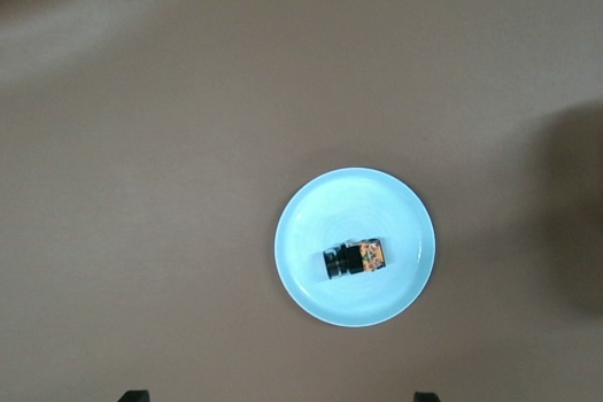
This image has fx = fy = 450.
<question>How wide should I open the fingers to get around the round light-blue plate? Use a full sentence.</question>
<answer>The real-world width of the round light-blue plate is close to 18.6 cm.</answer>
<question>How far away does the round light-blue plate sit from the point where this was shot? Use a full sentence.</question>
<answer>The round light-blue plate is at a depth of 52.1 cm.</answer>
